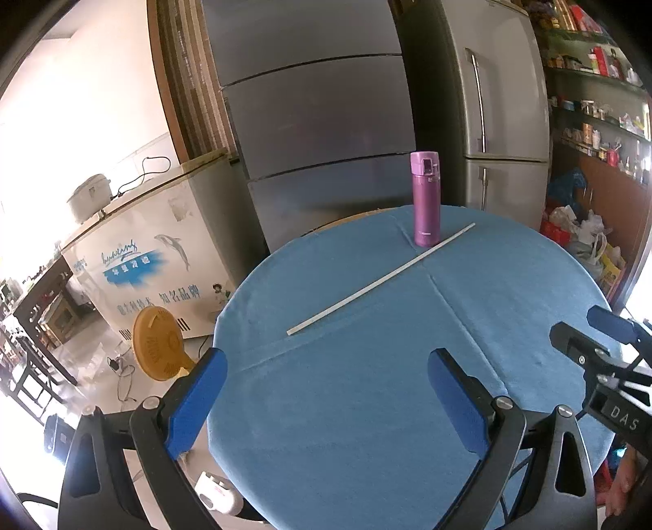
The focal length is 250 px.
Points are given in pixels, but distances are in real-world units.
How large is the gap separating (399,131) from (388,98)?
116mm

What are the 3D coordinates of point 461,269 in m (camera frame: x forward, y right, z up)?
(0.462, 0.278, 0.022)

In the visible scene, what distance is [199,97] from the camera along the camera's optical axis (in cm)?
105.7

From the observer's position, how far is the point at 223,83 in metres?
0.531

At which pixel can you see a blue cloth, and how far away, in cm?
[367,408], 28.7 cm

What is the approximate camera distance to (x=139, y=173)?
3.792 ft

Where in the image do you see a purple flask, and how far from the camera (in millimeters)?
(426,199), 486 millimeters

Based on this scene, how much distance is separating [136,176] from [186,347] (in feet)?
3.757

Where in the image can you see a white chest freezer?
[151, 253]

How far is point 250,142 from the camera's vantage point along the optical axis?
2.180 ft

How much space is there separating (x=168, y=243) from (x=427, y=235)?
973 millimetres

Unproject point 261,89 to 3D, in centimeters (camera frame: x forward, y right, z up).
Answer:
(56.2, -19.1, 56.0)

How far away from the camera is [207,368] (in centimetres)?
9.2

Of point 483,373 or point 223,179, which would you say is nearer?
point 483,373

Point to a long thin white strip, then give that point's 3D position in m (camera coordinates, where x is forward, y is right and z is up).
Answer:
[381, 279], at (0.480, 0.108, 0.000)

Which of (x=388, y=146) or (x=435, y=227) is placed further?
(x=388, y=146)

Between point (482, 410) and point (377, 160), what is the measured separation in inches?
31.33

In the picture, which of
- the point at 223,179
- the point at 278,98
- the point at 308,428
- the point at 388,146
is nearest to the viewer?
the point at 308,428

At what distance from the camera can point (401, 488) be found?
193 millimetres

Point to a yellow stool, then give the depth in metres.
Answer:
(157, 343), 0.847 metres

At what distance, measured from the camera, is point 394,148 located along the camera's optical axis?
0.702 metres

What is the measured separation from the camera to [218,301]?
43.13 inches
